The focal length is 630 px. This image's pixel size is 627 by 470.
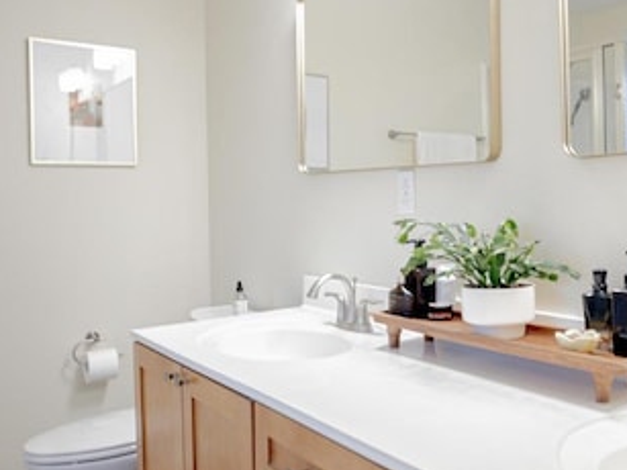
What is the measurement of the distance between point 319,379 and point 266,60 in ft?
4.74

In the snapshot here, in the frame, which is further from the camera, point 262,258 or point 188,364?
point 262,258

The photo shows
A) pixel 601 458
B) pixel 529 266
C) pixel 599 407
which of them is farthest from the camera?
pixel 529 266

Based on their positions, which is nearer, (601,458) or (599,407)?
(601,458)

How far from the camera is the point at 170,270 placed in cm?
275

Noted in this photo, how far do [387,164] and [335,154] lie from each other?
0.25 meters

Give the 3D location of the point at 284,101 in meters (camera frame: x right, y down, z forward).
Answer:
(-0.10, -0.47, 2.24)

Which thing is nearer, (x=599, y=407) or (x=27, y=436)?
(x=599, y=407)

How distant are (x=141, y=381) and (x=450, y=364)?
0.88m

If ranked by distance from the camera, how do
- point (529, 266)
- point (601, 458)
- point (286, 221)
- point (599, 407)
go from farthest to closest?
point (286, 221)
point (529, 266)
point (599, 407)
point (601, 458)

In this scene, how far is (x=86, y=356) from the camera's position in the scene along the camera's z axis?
250cm

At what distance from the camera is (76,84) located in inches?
98.9

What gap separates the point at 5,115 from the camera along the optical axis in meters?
2.40

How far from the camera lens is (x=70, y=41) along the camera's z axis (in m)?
2.50

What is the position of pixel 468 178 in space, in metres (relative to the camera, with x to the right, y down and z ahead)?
(0.38, -0.14, 1.54)

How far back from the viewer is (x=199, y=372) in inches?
56.0

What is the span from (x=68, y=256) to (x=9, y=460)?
2.55ft

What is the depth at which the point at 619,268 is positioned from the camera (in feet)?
3.99

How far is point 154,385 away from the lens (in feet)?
5.48

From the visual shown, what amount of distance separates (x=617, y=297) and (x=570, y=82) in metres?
0.46

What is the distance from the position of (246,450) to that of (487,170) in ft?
2.71

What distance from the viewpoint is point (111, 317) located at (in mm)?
2625

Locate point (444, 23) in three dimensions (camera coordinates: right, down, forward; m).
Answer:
(0.33, -0.53, 1.58)
